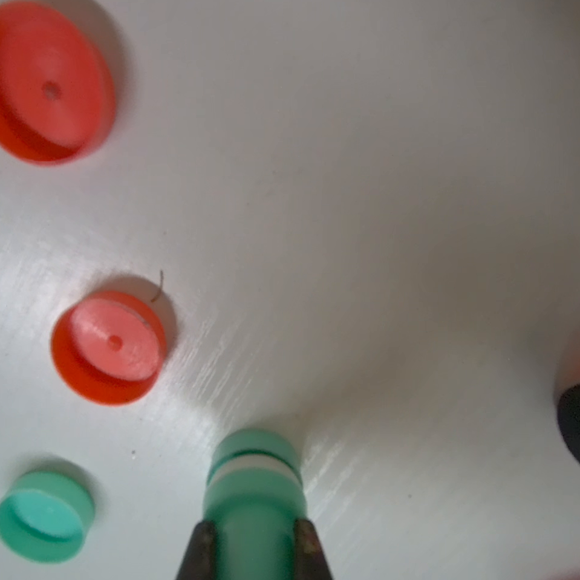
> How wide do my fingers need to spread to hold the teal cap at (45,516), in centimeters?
2.6 cm
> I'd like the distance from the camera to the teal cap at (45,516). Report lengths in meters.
0.120 m
